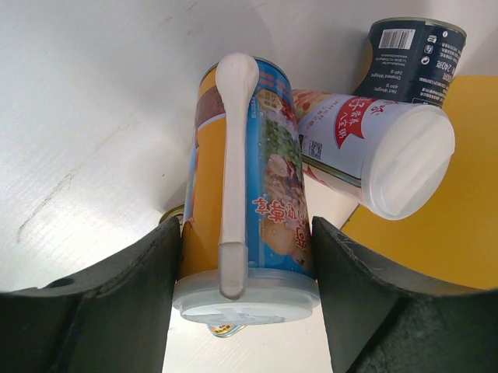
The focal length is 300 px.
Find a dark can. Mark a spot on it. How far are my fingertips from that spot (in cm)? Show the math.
Where the fingertips would meet: at (246, 224), depth ≈ 14.9 cm
Dark can: at (412, 54), depth ≈ 22.0 cm
Forward = object depth - fingertip depth = 22.0 - 14.9 = 7.1 cm
Right of the fingertips ≈ 12.1 cm
Down from the fingertips ≈ -11.6 cm
Total distance = √(forward² + right² + down²) = √(7.1² + 12.1² + (-11.6)²) = 18.2 cm
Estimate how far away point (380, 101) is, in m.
0.17
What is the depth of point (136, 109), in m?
0.21
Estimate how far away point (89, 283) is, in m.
0.07
